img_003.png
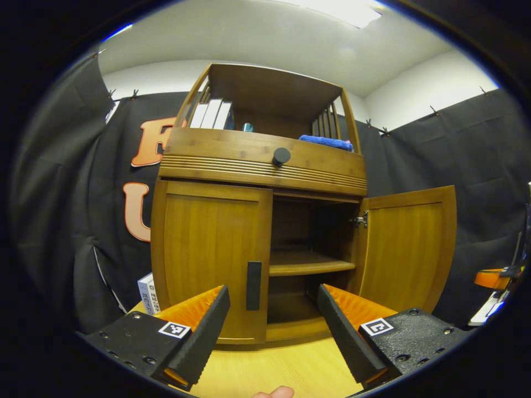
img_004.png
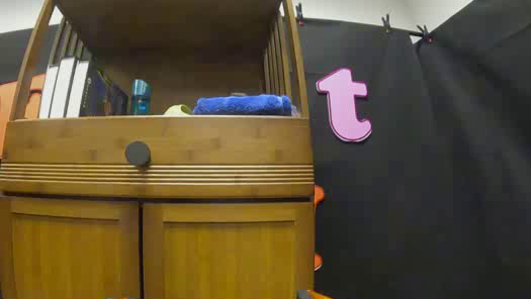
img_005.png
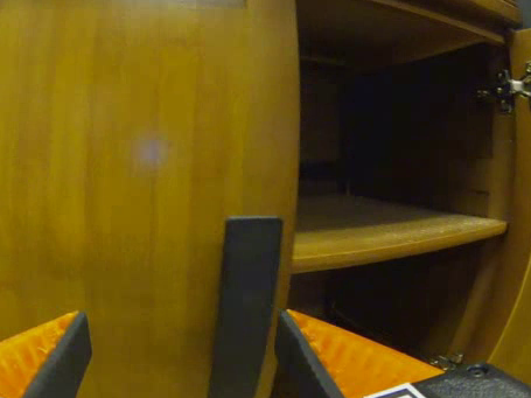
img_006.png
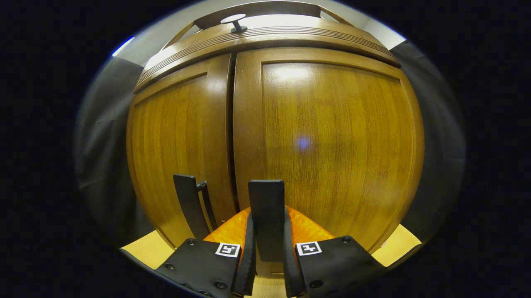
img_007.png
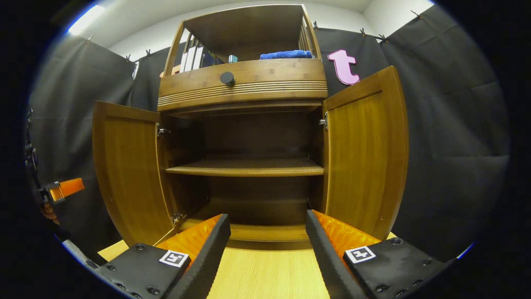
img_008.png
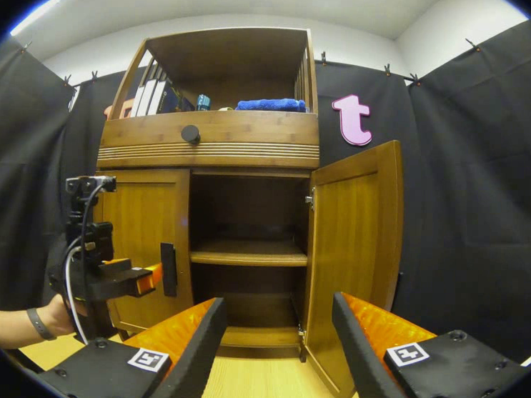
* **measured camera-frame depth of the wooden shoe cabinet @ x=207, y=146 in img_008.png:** 0.481 m
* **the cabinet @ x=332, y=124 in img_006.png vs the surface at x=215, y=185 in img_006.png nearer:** The cabinet @ x=332, y=124 in img_006.png
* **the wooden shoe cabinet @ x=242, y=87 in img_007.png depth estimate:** 0.436 m
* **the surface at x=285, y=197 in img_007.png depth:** 0.833 m
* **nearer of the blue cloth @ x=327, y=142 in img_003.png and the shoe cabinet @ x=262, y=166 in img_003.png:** The shoe cabinet
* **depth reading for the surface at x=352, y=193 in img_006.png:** 0.120 m
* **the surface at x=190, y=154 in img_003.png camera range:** 0.389 m
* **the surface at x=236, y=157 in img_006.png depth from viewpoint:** 0.137 m
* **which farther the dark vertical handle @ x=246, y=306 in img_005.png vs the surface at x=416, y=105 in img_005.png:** The surface at x=416, y=105 in img_005.png
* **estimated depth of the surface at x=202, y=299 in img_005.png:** 0.230 m
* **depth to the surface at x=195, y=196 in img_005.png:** 0.216 m
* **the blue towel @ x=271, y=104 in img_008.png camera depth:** 0.538 m
